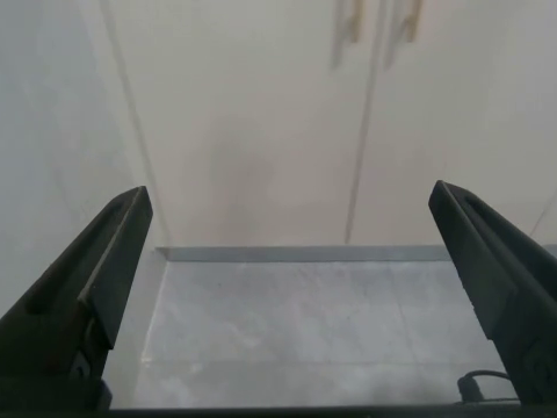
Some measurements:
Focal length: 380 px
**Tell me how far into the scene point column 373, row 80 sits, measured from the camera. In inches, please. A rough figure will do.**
24 inches.

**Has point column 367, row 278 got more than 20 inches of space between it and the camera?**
Yes.

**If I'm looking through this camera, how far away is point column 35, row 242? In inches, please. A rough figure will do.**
17 inches.

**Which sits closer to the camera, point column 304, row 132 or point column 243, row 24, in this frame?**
Point column 243, row 24.

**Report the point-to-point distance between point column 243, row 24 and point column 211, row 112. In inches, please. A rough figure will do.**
6 inches.

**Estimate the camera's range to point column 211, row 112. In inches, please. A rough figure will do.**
25 inches.

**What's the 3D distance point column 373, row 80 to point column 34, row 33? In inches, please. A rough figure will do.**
19 inches.

